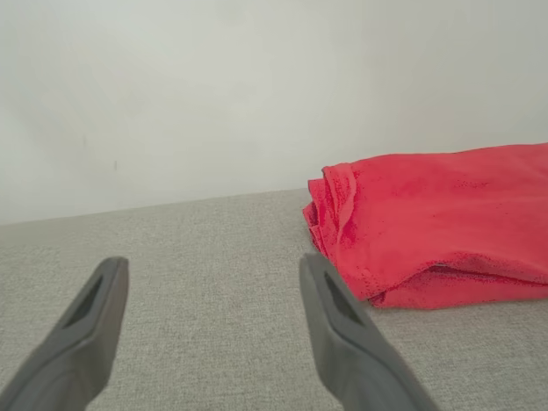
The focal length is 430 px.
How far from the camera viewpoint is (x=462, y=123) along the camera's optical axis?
23.55 inches

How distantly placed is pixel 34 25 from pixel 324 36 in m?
0.335

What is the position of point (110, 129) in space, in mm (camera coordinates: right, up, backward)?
(-209, 97, -549)

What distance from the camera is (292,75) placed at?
550 mm

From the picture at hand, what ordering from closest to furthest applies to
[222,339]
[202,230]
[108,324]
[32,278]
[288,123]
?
[108,324], [222,339], [32,278], [202,230], [288,123]

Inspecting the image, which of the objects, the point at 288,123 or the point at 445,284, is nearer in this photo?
the point at 445,284

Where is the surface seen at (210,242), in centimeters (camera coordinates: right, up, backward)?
(-5.0, -3.0, -33.9)

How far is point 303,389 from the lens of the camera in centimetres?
20.6

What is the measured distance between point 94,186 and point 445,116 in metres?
0.472

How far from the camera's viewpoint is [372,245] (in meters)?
0.265

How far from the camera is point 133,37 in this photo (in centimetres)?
51.2

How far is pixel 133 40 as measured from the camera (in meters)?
0.513

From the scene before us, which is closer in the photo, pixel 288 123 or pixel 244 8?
pixel 244 8

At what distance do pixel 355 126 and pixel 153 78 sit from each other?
0.856 ft

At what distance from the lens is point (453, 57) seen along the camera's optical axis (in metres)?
0.565

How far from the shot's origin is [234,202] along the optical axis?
0.423 m

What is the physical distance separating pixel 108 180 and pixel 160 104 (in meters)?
0.125

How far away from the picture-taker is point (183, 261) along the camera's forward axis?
1.033 feet

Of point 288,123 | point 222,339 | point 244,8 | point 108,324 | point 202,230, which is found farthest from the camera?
point 288,123

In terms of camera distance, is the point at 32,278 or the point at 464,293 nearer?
the point at 464,293

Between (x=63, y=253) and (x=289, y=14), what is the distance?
368 millimetres

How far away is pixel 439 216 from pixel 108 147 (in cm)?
42.9

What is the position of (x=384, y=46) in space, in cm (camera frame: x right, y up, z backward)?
(13.0, 18.6, -55.1)
